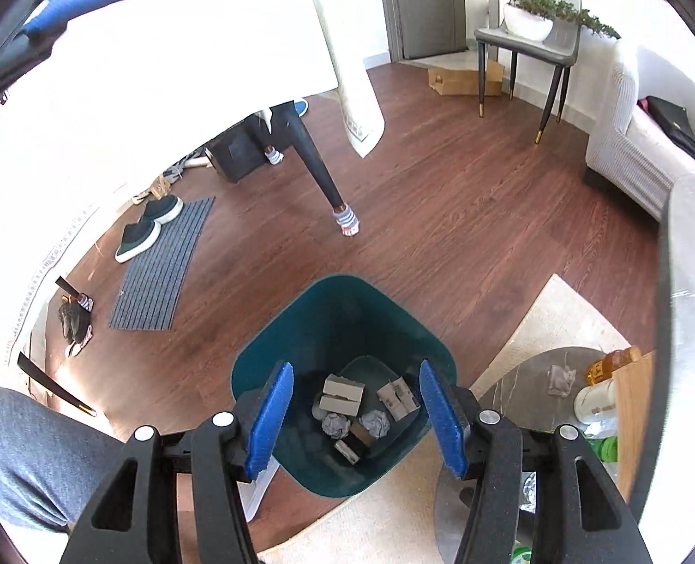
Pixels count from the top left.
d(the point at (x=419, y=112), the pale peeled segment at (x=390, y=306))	Not found
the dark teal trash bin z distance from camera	385 mm
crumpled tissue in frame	Yes
